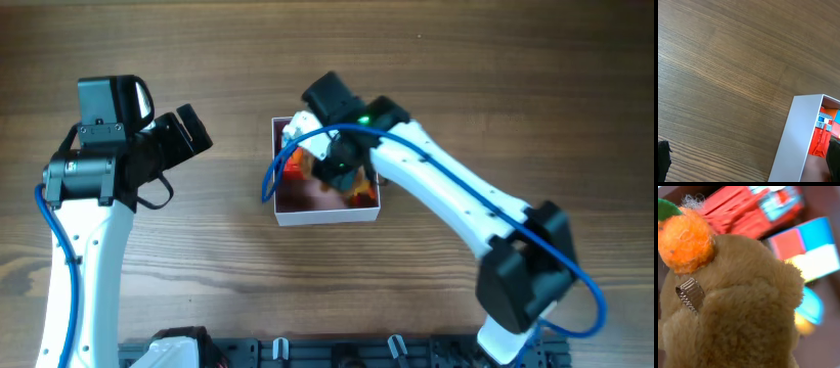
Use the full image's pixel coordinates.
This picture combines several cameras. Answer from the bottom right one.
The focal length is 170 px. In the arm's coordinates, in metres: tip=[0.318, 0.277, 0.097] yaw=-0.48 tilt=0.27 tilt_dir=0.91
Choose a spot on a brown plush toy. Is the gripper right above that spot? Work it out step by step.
Brown plush toy: at (736, 312)
Going straight down, the gripper lands at: (726, 308)
Offset right in the picture ~ 0.002 m
Offset up in the picture ~ 0.026 m (as if seen from straight overhead; perspective puts the point's pixel below the landing spot)
Picture right, in the arm's axes = (cos(yaw), sin(yaw)) = (cos(-0.48), sin(-0.48)) = (0.887, -0.462)
Picture up, in the arm's axes = (-sin(yaw), cos(yaw)) = (0.462, 0.887)
Move = offset right * picture right + offset up * picture up = 0.002 * (0.887, -0.462) + 0.026 * (0.462, 0.887) = (0.014, 0.022) m
Goal = tip + move = (0.318, 0.277) + (0.014, 0.022) = (0.332, 0.299) m
Distance to move = sqrt(0.014**2 + 0.022**2) = 0.026 m
Lined up (within 0.02 m)? 0.026 >= 0.02, so no
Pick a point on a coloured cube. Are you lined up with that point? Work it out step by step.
Coloured cube: at (807, 246)
Going straight down, the gripper lands at: (726, 308)
Offset right in the picture ~ 0.073 m
Offset up in the picture ~ 0.053 m
Picture right, in the arm's axes = (cos(yaw), sin(yaw)) = (cos(-0.48), sin(-0.48)) = (0.887, -0.462)
Picture up, in the arm's axes = (-sin(yaw), cos(yaw)) = (0.462, 0.887)
Move = offset right * picture right + offset up * picture up = 0.073 * (0.887, -0.462) + 0.053 * (0.462, 0.887) = (0.089, 0.013) m
Goal = tip + move = (0.318, 0.277) + (0.089, 0.013) = (0.407, 0.290) m
Distance to move = sqrt(0.089**2 + 0.013**2) = 0.090 m
Lined up (within 0.02 m)? 0.090 >= 0.02, so no
